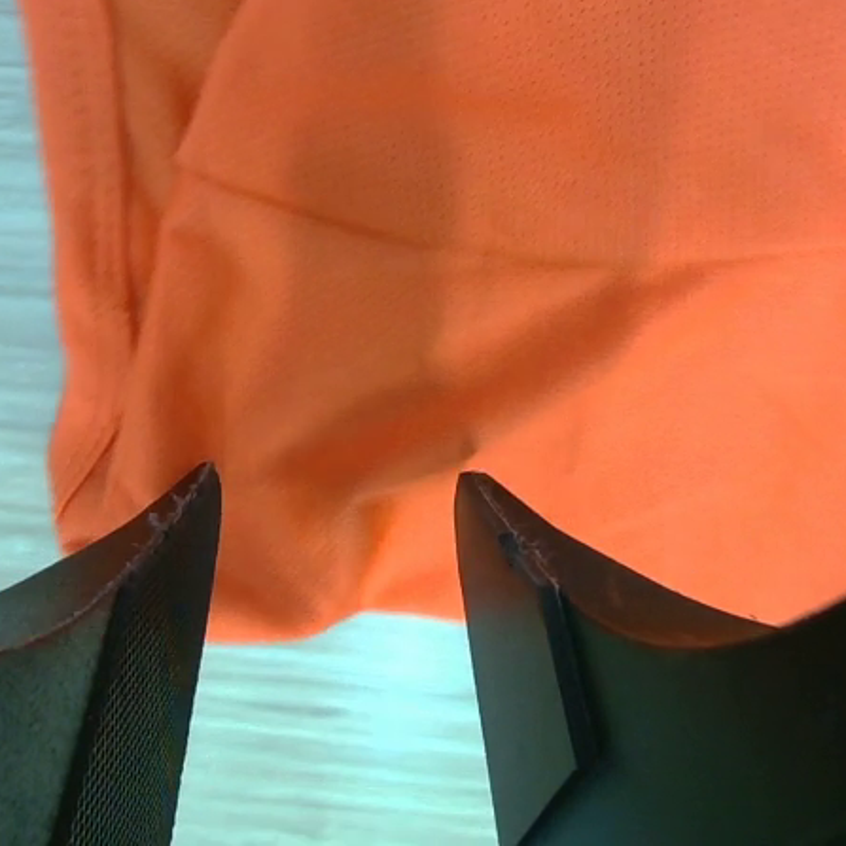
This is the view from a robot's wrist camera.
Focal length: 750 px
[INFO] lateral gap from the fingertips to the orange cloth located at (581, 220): 4.5 cm to the right
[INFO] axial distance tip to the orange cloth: 3.0 cm
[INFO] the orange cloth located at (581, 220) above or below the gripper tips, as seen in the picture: above
